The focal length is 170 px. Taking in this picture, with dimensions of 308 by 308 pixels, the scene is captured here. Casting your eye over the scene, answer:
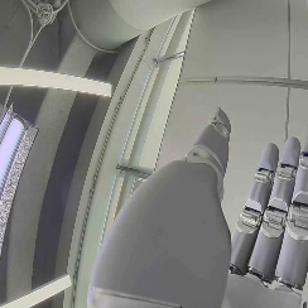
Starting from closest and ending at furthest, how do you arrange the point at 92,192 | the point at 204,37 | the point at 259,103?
the point at 259,103
the point at 204,37
the point at 92,192

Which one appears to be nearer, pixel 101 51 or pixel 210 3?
pixel 210 3

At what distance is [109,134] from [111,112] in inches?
6.64

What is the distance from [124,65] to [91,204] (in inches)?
45.53

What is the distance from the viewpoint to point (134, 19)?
1415 mm

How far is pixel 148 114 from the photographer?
1849 millimetres

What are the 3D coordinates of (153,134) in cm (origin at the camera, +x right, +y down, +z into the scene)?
(-0.9, -15.5, 173.0)

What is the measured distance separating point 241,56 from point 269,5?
456 mm

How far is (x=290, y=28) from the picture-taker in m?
0.769

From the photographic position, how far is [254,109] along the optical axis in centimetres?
83.5

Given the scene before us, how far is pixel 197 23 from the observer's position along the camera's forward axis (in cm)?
131.3

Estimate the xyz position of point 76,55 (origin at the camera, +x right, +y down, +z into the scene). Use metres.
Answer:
(-0.867, -0.829, 1.717)

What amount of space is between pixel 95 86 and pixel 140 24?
1.935 feet

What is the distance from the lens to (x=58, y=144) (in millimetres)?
1698

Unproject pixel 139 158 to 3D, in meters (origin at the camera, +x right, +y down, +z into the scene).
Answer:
(-0.149, 0.034, 1.782)

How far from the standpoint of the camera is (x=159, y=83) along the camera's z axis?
186.1 cm

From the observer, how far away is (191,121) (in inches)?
43.52

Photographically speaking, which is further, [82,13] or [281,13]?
[82,13]

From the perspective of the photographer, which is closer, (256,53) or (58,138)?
(256,53)

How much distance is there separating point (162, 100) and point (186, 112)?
2.209 ft

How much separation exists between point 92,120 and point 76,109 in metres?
0.219

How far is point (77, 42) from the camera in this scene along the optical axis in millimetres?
1685

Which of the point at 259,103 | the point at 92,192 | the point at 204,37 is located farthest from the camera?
the point at 92,192
